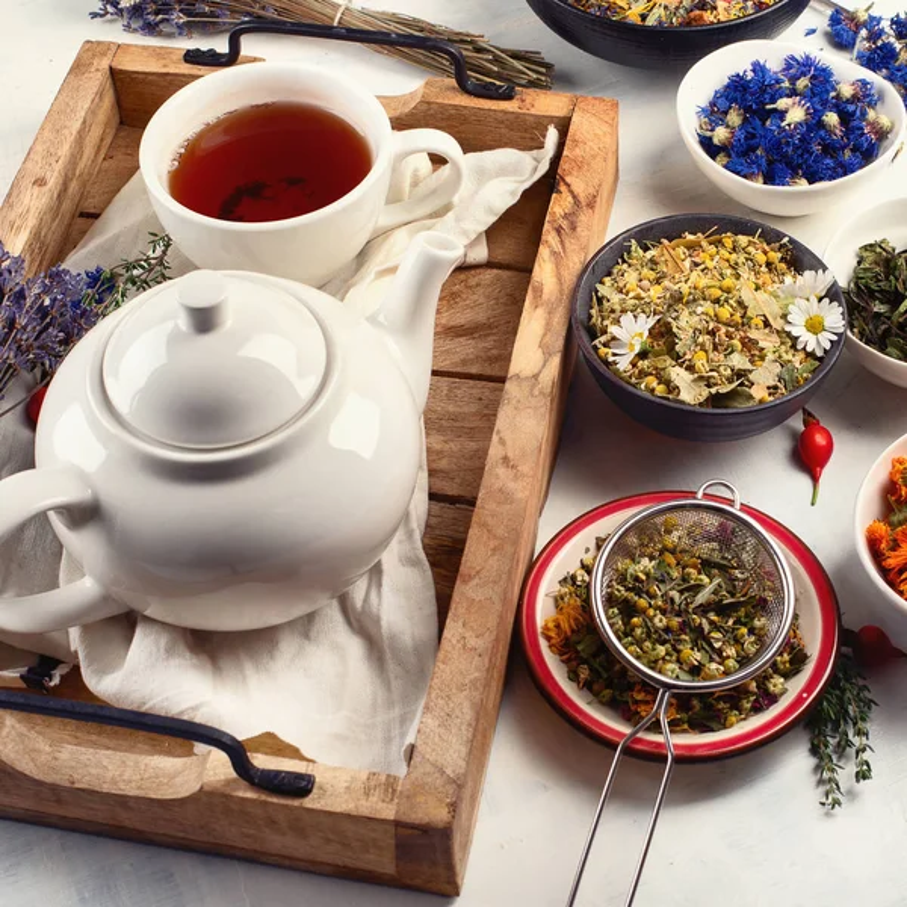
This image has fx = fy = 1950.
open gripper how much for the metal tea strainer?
The real width of the metal tea strainer is roughly 0.076 meters.

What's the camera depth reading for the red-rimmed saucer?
The distance from the camera to the red-rimmed saucer is 0.703 meters.

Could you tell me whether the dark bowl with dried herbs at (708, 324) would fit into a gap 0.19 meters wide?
Yep

